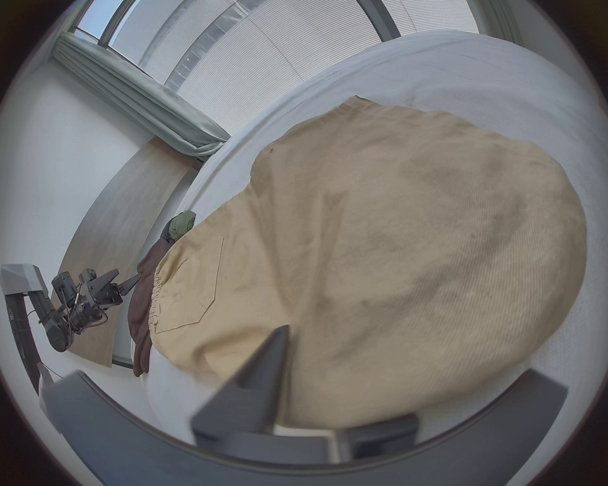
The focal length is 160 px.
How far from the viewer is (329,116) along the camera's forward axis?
17.1cm

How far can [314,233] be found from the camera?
0.124 meters

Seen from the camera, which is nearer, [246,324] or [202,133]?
[246,324]

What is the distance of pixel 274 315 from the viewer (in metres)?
0.116

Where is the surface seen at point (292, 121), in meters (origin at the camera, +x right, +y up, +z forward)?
(-0.024, 0.262, 0.305)

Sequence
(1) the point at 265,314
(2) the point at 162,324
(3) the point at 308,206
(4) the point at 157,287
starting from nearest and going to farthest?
(1) the point at 265,314 → (3) the point at 308,206 → (2) the point at 162,324 → (4) the point at 157,287

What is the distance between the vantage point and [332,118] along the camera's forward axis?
170 mm

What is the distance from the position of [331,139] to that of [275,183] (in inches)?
3.22

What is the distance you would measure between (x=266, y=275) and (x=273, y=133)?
13.83 inches

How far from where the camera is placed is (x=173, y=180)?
908 mm

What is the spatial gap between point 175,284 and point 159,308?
0.159ft

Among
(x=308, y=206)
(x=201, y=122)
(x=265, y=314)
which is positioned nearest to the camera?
(x=265, y=314)

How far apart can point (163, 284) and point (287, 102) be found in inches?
25.34

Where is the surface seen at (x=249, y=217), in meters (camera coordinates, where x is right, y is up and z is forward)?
(-0.067, 0.031, 0.194)

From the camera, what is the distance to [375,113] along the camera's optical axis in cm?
14.6

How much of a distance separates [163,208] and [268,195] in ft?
3.675

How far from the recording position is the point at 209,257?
0.652ft

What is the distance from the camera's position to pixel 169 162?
902 mm

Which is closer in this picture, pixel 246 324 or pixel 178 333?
pixel 246 324

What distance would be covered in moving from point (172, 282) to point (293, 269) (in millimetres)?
259

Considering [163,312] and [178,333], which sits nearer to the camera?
[178,333]

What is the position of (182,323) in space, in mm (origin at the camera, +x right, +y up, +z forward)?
(-138, -91, 149)

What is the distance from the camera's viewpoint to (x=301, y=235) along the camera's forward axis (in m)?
0.128
